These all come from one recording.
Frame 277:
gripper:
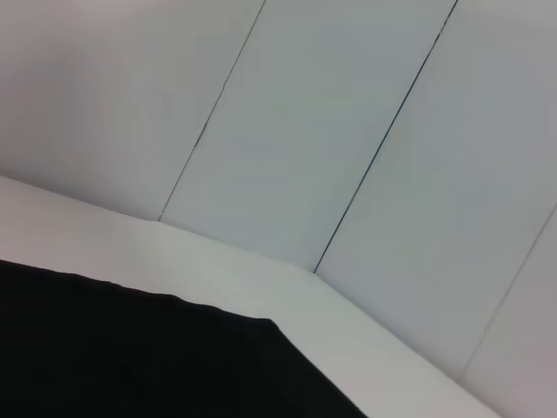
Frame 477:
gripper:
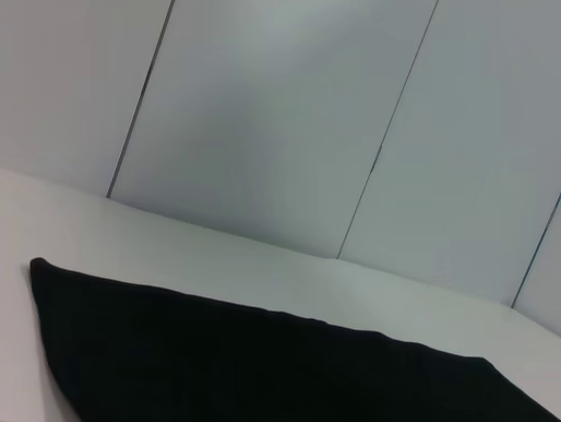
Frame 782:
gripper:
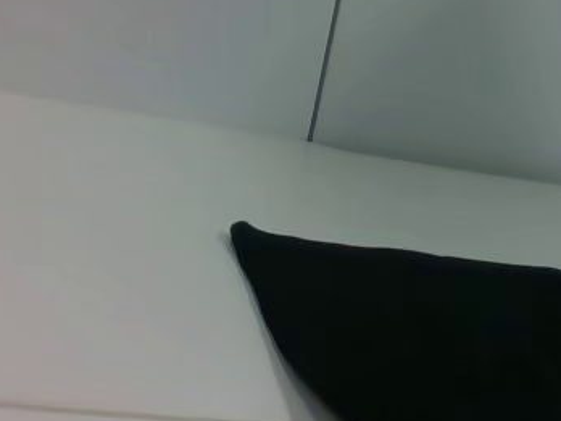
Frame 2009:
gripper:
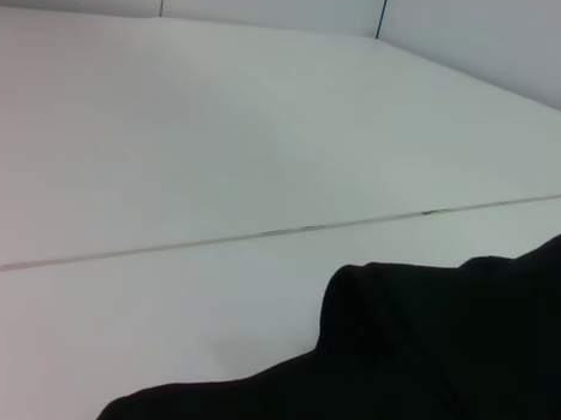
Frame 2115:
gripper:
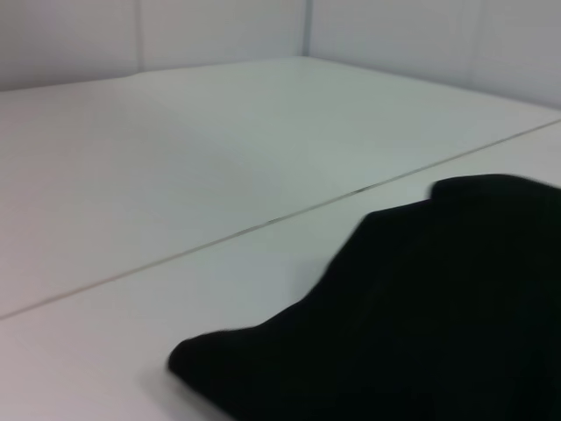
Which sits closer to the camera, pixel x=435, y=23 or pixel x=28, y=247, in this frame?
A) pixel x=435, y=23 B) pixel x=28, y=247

B

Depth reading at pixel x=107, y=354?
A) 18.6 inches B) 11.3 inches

B

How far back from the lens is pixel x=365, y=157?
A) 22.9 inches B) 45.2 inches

A

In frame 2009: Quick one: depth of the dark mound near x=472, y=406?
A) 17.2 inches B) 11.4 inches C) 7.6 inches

B

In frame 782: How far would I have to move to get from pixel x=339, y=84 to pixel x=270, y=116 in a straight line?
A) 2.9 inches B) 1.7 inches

A

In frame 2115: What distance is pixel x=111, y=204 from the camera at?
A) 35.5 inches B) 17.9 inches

B

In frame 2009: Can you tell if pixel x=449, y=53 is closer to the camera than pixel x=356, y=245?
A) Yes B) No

B

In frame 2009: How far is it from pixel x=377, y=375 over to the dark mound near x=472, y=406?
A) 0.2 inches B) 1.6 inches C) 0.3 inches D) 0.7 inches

B

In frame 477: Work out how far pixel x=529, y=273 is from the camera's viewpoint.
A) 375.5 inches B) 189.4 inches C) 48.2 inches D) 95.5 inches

C

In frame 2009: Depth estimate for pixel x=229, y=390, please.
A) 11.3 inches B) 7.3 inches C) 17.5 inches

A

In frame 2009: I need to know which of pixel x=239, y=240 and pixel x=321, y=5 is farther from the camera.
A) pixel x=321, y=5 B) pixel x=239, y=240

A

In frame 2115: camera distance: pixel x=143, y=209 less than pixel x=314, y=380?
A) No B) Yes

A

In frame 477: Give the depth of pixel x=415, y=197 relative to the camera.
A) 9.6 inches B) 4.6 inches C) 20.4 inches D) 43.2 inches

D

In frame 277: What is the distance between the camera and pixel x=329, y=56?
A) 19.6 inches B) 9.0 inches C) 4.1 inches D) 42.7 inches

D

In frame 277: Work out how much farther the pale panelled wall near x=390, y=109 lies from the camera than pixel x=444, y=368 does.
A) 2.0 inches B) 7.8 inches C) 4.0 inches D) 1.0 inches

B

